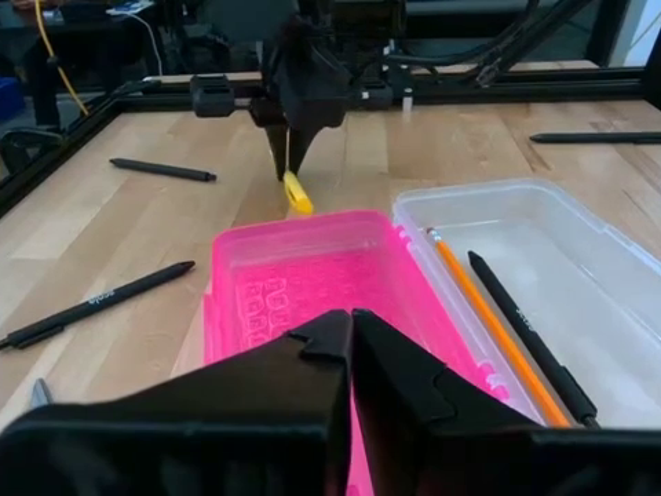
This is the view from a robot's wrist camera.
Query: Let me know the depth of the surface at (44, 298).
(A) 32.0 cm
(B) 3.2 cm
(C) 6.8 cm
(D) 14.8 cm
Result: A
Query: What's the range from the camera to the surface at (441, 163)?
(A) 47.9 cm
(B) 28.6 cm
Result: A
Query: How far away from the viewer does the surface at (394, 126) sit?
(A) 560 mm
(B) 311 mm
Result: A
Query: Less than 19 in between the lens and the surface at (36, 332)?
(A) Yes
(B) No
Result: A
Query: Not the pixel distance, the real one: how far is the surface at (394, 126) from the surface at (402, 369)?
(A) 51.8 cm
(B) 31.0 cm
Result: A
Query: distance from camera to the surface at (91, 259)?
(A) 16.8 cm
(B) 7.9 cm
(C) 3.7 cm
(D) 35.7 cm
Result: D
